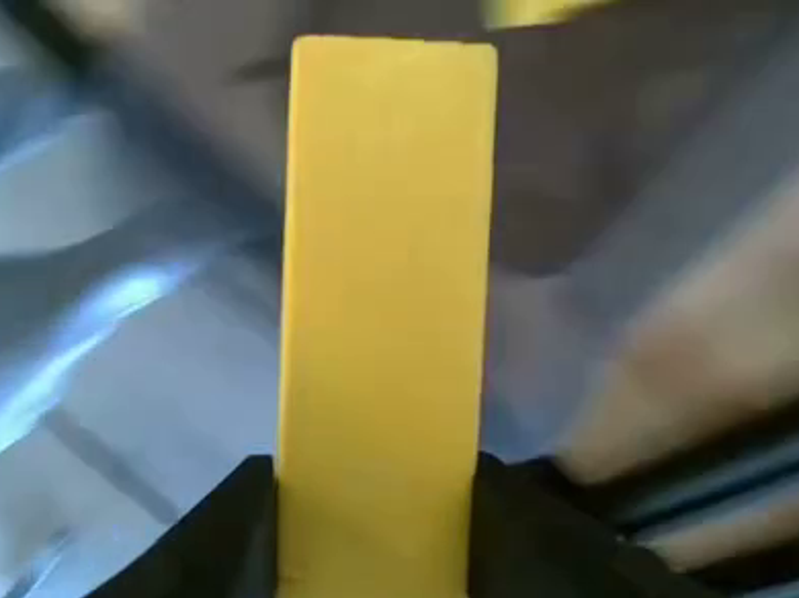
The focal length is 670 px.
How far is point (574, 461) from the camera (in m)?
0.267
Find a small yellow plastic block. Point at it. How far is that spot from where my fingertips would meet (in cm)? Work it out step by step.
Where the fingertips would meet: at (372, 476), depth ≈ 10.9 cm
Small yellow plastic block: at (394, 99), depth ≈ 9.0 cm
Ahead = object depth − fingertip depth = 9.0 − 10.9 = -1.9 cm
Right of the fingertips ≈ 0.1 cm
Down from the fingertips ≈ -5.4 cm
Total distance = √(ahead² + right² + down²) = √((-1.9)² + 0.1² + (-5.4)²) = 5.7 cm
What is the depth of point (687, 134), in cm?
18.6
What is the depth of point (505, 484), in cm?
8.9
